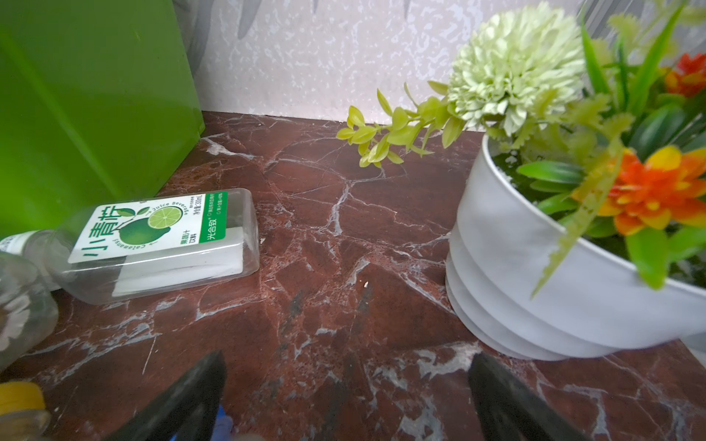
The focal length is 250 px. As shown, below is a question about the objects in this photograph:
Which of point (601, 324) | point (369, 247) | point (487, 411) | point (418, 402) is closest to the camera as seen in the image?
point (487, 411)

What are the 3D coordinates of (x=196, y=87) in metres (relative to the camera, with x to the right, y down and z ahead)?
(-0.235, -0.202, 0.396)

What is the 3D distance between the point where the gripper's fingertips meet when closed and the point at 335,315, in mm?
94

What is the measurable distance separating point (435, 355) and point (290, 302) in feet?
0.363

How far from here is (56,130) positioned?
0.165 meters

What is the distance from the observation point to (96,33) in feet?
0.611

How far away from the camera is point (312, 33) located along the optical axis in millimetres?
357

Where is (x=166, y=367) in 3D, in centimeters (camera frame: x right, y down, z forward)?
(-11.3, 8.6, 15.8)

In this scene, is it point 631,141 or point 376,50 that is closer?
point 631,141

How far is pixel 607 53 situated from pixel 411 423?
206 mm

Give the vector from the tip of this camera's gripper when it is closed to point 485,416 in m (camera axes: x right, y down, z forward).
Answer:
(0.049, 0.011, -0.011)

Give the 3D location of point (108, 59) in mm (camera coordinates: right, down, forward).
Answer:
(-188, -123, 198)

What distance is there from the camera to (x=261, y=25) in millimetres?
352

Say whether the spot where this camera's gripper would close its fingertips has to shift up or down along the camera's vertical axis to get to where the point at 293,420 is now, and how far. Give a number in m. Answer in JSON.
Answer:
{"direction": "down", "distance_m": 0.057}

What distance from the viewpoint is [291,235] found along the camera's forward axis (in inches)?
9.29

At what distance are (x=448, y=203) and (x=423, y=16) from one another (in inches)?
10.06

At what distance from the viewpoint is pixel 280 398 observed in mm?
151

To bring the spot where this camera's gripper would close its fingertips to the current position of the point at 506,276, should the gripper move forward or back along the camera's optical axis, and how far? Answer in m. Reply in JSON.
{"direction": "forward", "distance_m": 0.030}

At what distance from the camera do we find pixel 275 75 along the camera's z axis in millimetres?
390

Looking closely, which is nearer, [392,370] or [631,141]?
[631,141]

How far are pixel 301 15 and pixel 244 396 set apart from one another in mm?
416

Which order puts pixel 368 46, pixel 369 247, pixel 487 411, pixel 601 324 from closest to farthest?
1. pixel 487 411
2. pixel 601 324
3. pixel 369 247
4. pixel 368 46

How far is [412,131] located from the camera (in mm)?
160

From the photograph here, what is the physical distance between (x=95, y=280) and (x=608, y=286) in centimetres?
26.9

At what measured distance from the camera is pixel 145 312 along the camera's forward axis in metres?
0.179

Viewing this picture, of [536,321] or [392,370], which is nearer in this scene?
[536,321]

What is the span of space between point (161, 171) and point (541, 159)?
0.327 metres
